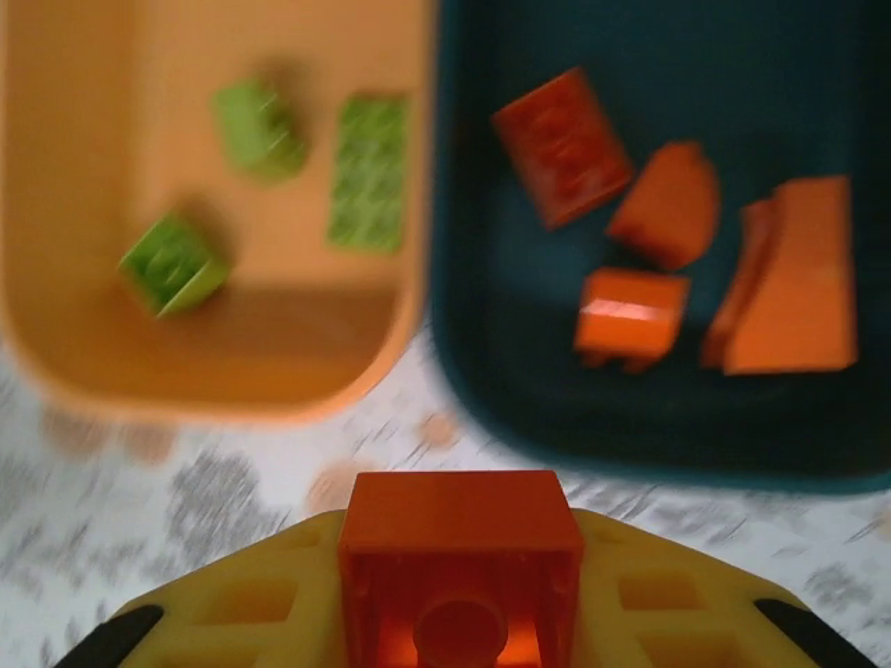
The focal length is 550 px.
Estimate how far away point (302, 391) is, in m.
0.208
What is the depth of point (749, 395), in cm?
21.0
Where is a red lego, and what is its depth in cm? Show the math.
Pixel: (460, 562)
Edges: (341, 569), (578, 569)
Size in pixels = 578 - 341 = 237 px
Actual size ≈ 2.9 cm
Depth = focal length · actual size / size in pixels = 550 · 2.9 / 237 = 6.7 cm
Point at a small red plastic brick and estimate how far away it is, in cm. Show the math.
Pixel: (567, 156)
Edges: (533, 91), (594, 207)
Size in pixels = √((594 - 533)² + (207 - 91)²) = 131 px
Actual size ≈ 5.0 cm
Depth = focal length · actual size / size in pixels = 550 · 5.0 / 131 = 21.0 cm
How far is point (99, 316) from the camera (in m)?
0.234
